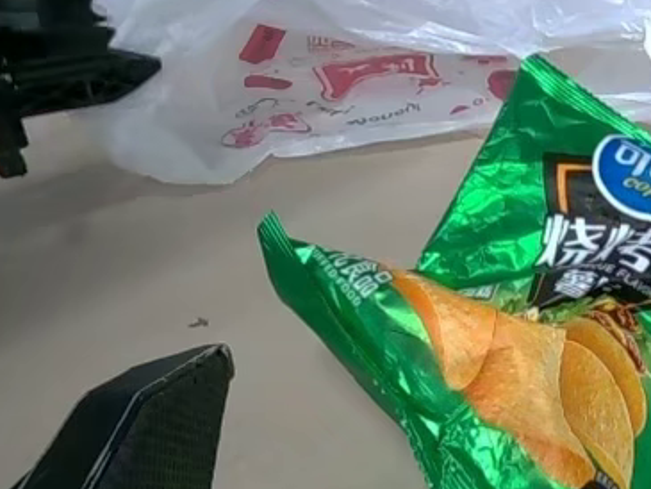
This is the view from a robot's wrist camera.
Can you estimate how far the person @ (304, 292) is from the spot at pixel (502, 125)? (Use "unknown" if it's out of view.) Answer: unknown
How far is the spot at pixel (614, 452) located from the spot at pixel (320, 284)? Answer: approximately 96 millimetres
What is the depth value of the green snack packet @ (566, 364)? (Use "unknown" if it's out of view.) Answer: approximately 183 millimetres
